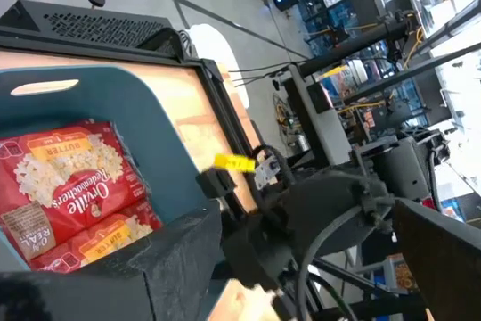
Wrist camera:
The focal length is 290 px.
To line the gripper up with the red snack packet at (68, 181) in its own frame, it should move 22.1 cm to the left and 5.7 cm down.
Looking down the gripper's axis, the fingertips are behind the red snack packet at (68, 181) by 16.0 cm.
